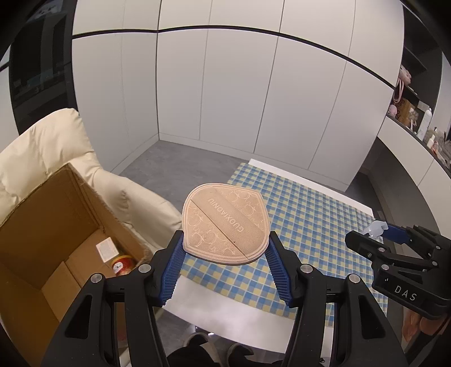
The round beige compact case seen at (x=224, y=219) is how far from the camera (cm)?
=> Its depth is about 12 cm.
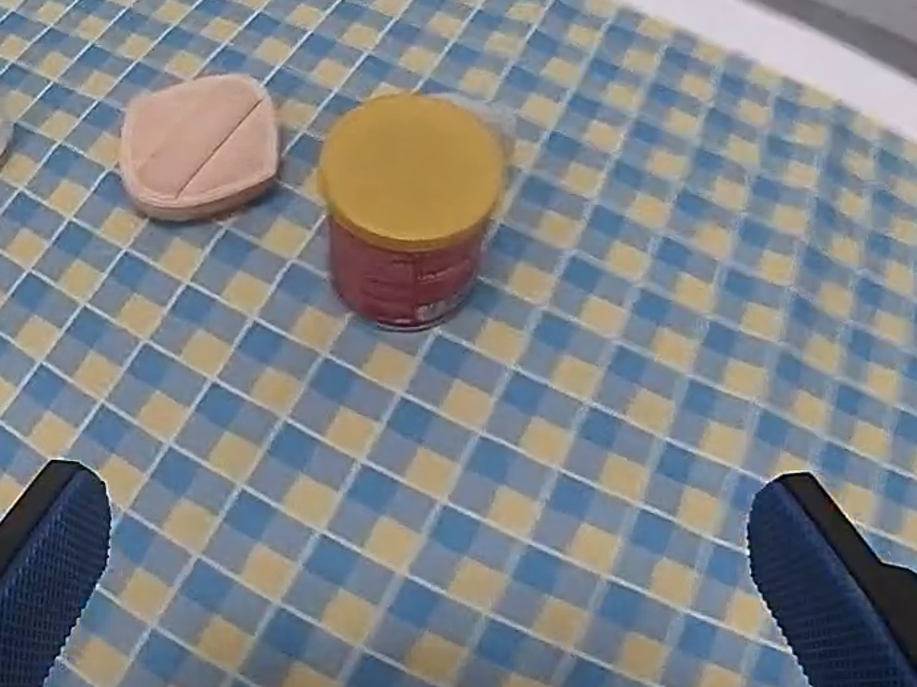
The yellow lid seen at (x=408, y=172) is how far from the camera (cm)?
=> Its depth is about 25 cm.
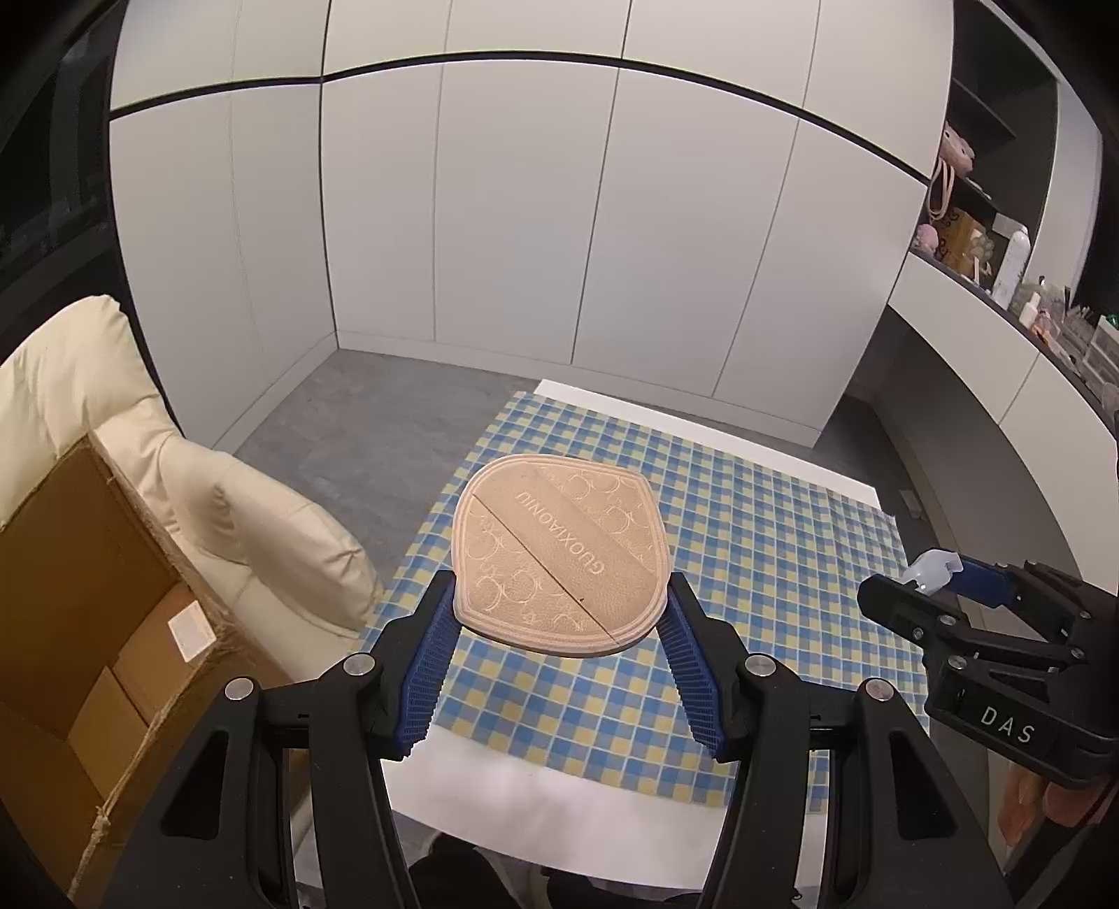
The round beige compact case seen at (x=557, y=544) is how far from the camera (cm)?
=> Its depth is about 12 cm.
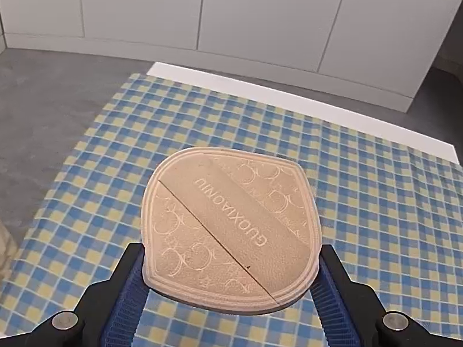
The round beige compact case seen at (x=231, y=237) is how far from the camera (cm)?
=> Its depth is about 11 cm.
